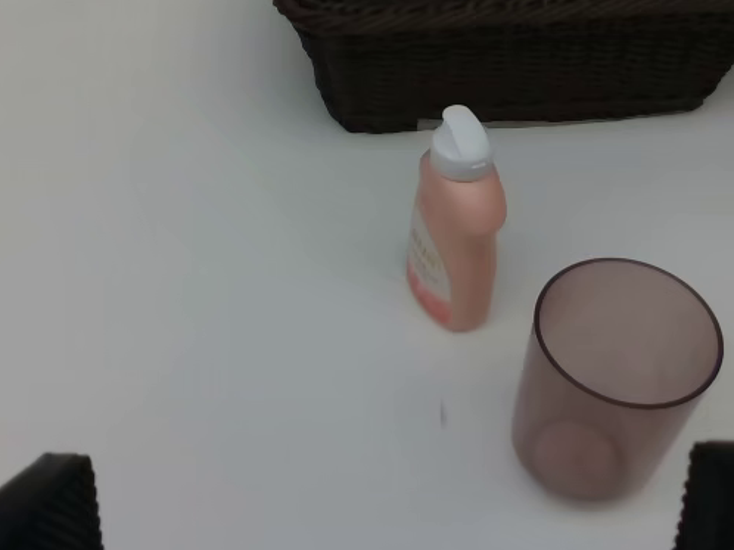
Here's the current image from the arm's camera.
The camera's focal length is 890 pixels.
- point 619,58 observed depth: 51 centimetres
- point 319,9 depth estimate: 47 centimetres
- point 631,348 camera depth: 40 centimetres
- camera depth of point 182,505: 40 centimetres
- range offset point 2,68 behind point 403,535: 19 centimetres
